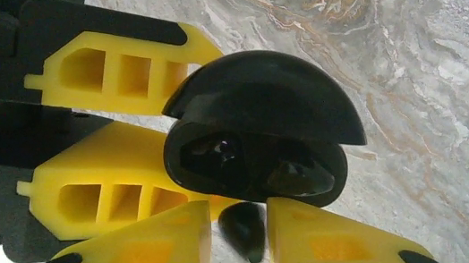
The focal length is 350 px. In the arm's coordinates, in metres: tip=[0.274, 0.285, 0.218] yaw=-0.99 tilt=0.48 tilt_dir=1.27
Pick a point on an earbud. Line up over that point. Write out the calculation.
Earbud: at (243, 232)
Spot straight below the gripper: (241, 214)
Offset right in the image ≈ 0.001 m
Offset up in the image ≈ -0.004 m
Image right, in the arm's axes = (cos(yaw), sin(yaw)) = (cos(-0.99), sin(-0.99)) = (0.549, -0.836)
Image up, in the arm's axes = (-sin(yaw), cos(yaw)) = (0.836, 0.549)
Move = offset right × image right + offset up × image up = 0.001 × (0.549, -0.836) + (-0.004) × (0.836, 0.549) = (-0.003, -0.003) m
Goal = tip + move = (0.274, 0.285) + (-0.003, -0.003) = (0.271, 0.282) m
Length of the move = √((-0.003)² + (-0.003)²) = 0.004 m
Already lined up (within 0.02 m)? 0.004 < 0.02, so yes
